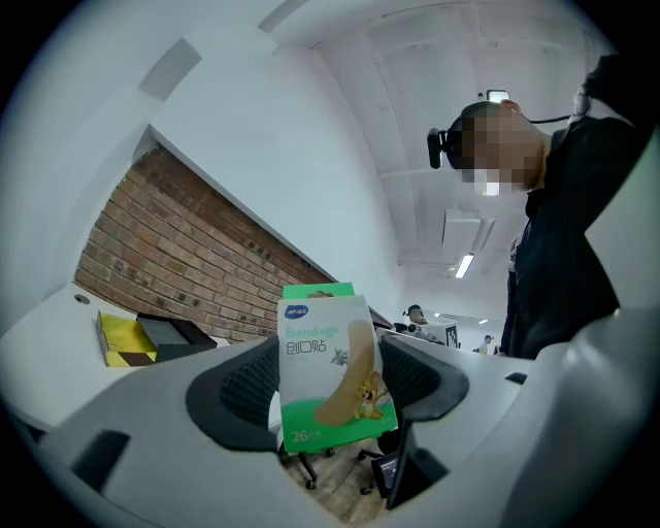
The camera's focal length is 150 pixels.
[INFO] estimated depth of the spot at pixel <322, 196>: 1.1 metres
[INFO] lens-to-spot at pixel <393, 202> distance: 2.5 metres
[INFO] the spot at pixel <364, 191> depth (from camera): 1.8 metres
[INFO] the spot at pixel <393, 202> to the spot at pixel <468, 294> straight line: 3.5 metres
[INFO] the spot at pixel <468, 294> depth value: 3.4 metres
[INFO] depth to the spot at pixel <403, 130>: 1.5 metres
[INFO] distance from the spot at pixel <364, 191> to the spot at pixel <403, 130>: 0.9 metres
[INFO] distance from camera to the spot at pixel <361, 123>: 1.5 metres
